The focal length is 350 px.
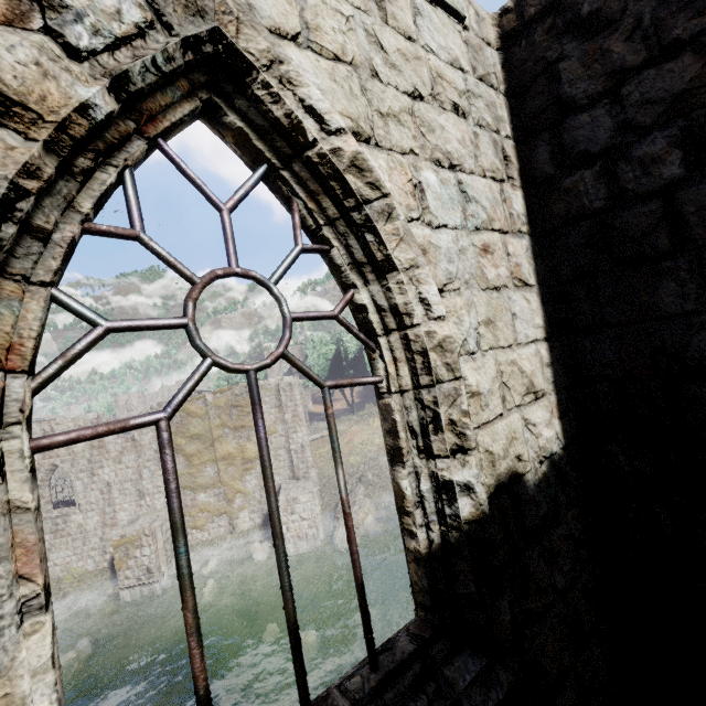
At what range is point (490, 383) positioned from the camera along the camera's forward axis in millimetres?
2219

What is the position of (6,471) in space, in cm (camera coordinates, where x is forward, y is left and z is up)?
(101, 99, -34)

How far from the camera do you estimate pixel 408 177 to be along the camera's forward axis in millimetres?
2059

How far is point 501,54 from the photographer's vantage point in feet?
9.96

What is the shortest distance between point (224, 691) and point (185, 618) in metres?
17.2

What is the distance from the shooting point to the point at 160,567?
2034 centimetres

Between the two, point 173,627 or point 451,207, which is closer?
point 451,207

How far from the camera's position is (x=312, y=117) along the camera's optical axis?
1.66 metres

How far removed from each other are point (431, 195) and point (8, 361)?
212cm

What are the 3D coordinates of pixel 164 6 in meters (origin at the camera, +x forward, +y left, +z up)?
(1.29, 0.69, 1.27)

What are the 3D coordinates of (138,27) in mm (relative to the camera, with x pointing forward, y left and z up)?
(1238, 753, 1143)

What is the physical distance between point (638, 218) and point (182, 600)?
339cm

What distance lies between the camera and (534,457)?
2387mm

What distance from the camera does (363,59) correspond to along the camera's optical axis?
198 centimetres

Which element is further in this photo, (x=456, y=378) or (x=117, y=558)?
(x=117, y=558)

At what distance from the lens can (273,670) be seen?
13484 mm

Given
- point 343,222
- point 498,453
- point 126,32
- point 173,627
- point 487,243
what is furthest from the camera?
point 173,627

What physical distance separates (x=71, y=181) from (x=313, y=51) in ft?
4.39

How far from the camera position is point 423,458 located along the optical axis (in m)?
1.91

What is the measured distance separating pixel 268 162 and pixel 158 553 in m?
24.9

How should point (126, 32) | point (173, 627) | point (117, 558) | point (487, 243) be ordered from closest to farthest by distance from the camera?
point (126, 32)
point (487, 243)
point (173, 627)
point (117, 558)

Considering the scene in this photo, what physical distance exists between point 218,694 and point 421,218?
59.6ft
